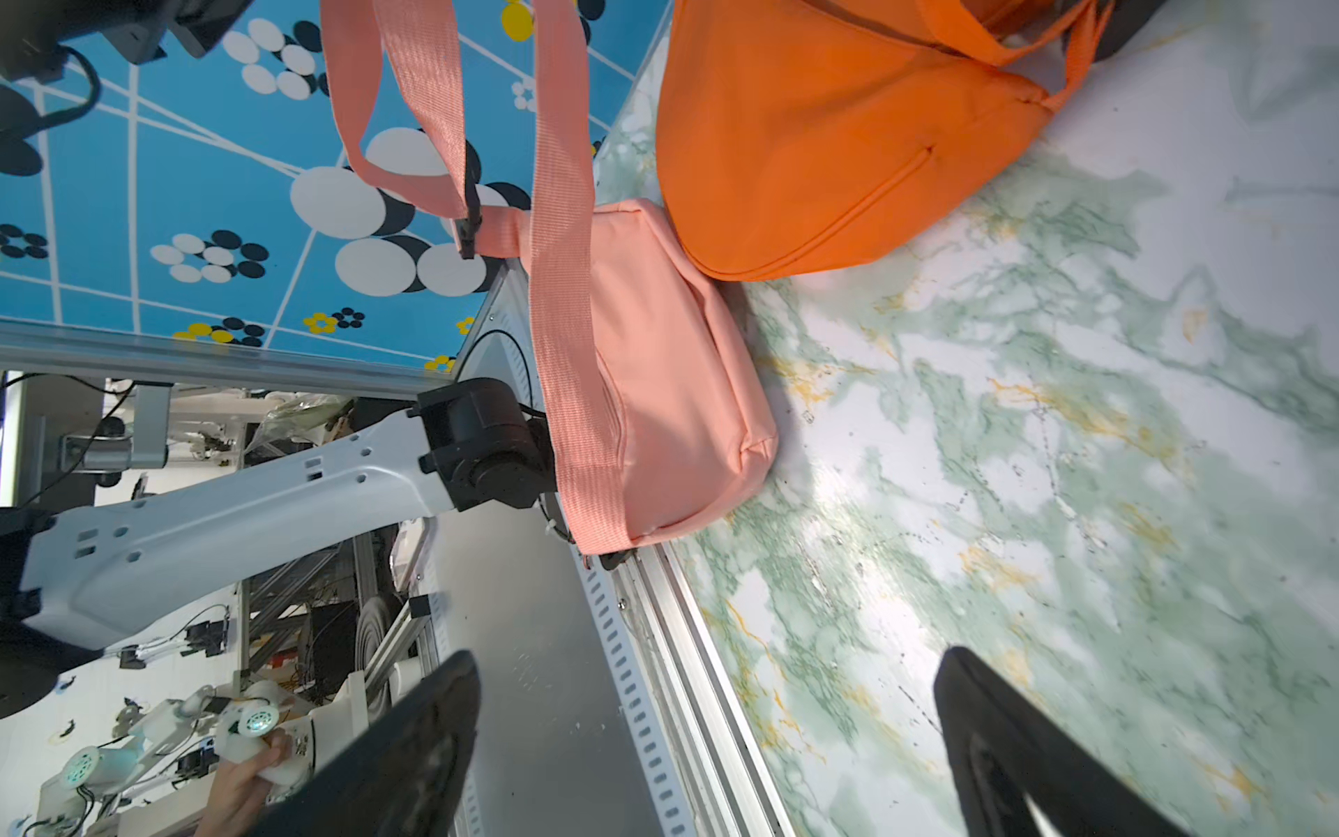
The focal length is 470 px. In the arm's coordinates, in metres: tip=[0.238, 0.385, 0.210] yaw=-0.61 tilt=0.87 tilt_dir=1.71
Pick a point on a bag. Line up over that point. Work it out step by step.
Bag: pixel (830, 129)
Spot straight below the gripper: (936, 553)
Offset right in the image ≈ -0.040 m
Offset up in the image ≈ 0.234 m
Image right, in the arm's axes = (cos(yaw), sin(yaw)) = (cos(-0.61), sin(-0.61)) = (0.820, -0.573)
Image up, in the arm's axes = (-sin(yaw), cos(yaw)) = (0.573, 0.820)
Move = offset right × image right + offset up × image up = -0.040 × (0.820, -0.573) + 0.234 × (0.573, 0.820) = (0.101, 0.215) m
Target = tip + move = (0.238, 0.385) + (0.101, 0.215) = (0.339, 0.600) m
Length of the move = √(0.101² + 0.215²) = 0.238 m
Lined up before the move (within 0.02 m)? 0.238 ≥ 0.02, so no
